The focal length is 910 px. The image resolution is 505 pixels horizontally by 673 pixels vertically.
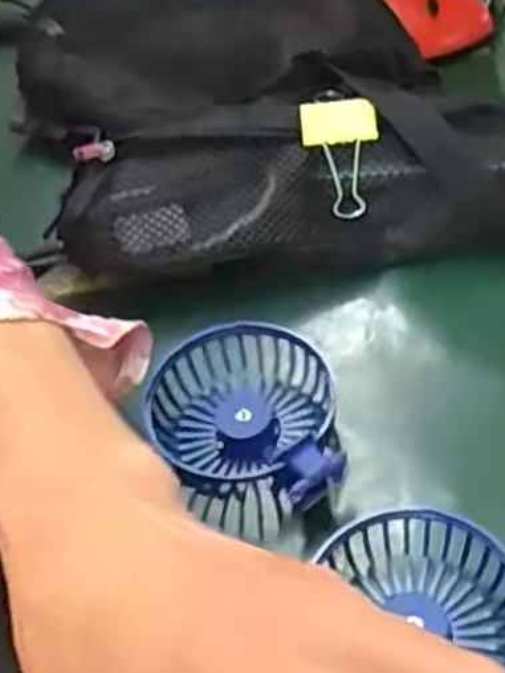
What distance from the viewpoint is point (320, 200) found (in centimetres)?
49.0

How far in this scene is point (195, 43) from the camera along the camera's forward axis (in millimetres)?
571

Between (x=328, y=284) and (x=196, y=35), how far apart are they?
0.644 feet

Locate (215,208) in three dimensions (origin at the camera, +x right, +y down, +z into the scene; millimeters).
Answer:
(-19, -68, 486)

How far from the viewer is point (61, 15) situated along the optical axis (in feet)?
2.080

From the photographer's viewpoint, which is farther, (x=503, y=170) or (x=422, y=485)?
(x=503, y=170)

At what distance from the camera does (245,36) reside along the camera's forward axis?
55.2 centimetres

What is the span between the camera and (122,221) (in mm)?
479

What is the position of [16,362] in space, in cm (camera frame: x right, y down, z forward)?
(-7.8, 0.9, 31.2)

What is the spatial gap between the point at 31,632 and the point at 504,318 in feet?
1.009

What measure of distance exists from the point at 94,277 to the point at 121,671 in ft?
0.990

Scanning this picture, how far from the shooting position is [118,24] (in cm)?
60.6

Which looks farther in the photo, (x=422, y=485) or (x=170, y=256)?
(x=170, y=256)

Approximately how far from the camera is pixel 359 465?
1.441 feet

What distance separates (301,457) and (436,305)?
5.23 inches

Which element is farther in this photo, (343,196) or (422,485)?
(343,196)

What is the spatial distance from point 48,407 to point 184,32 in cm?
35.5

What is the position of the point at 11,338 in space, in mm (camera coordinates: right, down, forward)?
(-82, 1, 320)

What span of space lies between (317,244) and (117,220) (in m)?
0.106

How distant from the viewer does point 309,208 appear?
490 mm

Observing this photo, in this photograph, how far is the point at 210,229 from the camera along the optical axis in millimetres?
486
